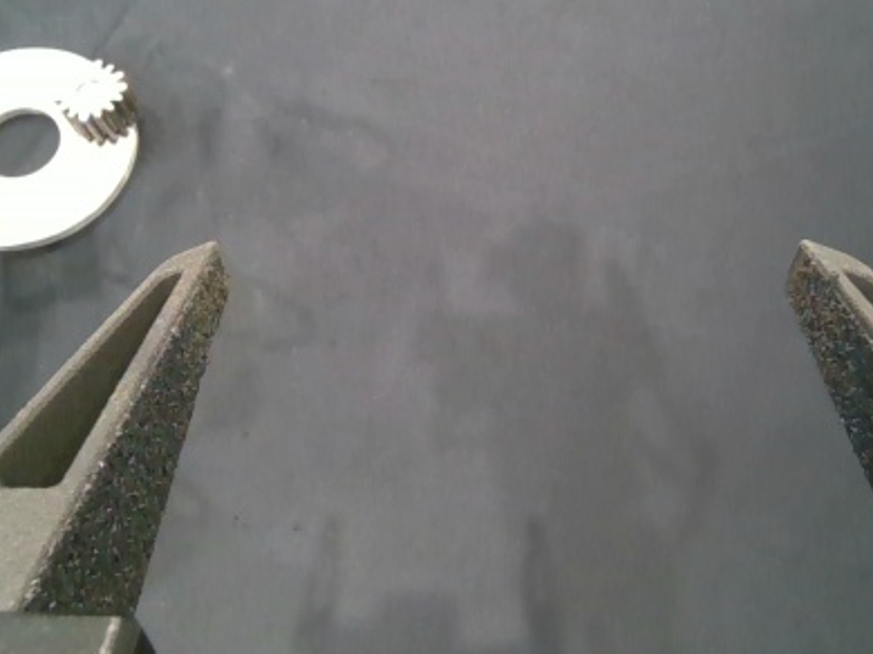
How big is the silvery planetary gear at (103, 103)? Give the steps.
Physical size ≈ 4.2 cm
Opposite edges: (77, 131), (126, 81)
Apparent size = √((126 - 77)² + (131 - 81)²) = 70 px
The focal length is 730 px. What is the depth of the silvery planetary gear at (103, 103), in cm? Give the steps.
Depth = focal length × physical size / apparent size = 730 × 4.2 / 70 = 43.8 cm
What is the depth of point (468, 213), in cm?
45.0
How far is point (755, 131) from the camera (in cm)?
47.9
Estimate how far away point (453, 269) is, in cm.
43.7
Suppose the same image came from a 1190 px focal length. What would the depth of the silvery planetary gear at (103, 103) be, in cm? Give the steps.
Depth = focal length × physical size / apparent size = 1190 × 4.2 / 70 = 71.4 cm
